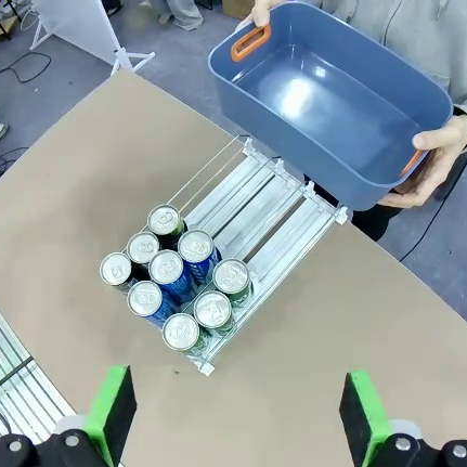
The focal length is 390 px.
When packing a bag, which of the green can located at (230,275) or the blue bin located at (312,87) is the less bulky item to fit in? the green can
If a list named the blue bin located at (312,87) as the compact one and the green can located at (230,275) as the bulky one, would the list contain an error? yes
